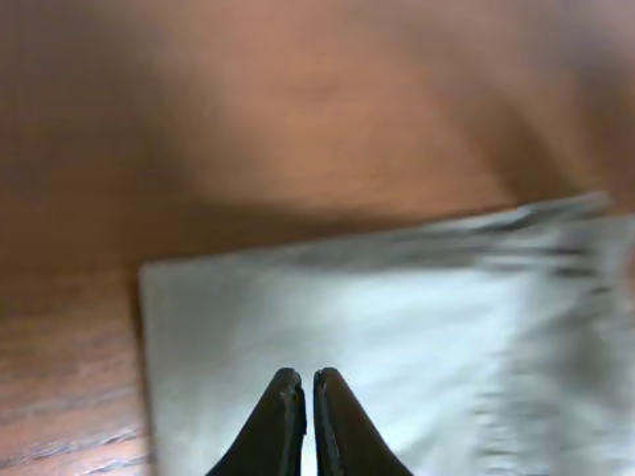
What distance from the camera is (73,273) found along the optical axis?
0.139 metres

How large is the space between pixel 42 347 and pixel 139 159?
70 mm

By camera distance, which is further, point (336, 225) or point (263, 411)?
point (336, 225)

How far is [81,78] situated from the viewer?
0.147m

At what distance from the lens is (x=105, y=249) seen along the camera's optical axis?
144 mm

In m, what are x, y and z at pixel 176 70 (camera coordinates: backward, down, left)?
(-0.164, -0.065, 0.054)

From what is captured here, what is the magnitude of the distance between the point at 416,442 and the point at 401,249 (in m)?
0.089

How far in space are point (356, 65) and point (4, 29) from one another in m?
0.142

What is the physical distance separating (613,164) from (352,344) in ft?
0.861

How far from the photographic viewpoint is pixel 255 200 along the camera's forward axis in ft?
0.572

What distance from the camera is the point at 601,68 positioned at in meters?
0.327

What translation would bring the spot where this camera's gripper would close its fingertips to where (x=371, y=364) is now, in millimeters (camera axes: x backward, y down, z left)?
(-95, 22, -26)

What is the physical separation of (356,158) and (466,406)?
0.443 ft

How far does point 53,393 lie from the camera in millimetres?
132

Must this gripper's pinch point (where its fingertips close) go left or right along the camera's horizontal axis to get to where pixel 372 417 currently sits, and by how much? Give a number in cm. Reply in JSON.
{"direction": "right", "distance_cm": 2.7}

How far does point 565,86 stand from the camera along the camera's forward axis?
30.0cm

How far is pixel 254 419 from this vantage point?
2.70 inches

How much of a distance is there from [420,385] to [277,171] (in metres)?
0.119

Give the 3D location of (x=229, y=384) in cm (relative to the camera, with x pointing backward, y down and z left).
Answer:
(-16.0, 5.5, 3.3)

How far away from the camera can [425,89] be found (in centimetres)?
23.1

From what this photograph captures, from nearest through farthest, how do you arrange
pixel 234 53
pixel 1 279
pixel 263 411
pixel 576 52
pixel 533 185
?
pixel 263 411 → pixel 1 279 → pixel 234 53 → pixel 533 185 → pixel 576 52

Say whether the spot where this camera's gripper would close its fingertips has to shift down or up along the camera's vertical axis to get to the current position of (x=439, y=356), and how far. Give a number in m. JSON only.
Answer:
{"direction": "down", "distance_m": 0.024}

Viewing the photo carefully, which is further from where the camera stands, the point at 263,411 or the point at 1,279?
the point at 1,279

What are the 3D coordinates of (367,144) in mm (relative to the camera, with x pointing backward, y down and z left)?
(-206, -45, -24)

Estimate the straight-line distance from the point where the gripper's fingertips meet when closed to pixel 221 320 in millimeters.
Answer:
74

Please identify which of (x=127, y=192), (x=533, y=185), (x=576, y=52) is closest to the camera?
(x=127, y=192)

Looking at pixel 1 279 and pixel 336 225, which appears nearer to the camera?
pixel 1 279
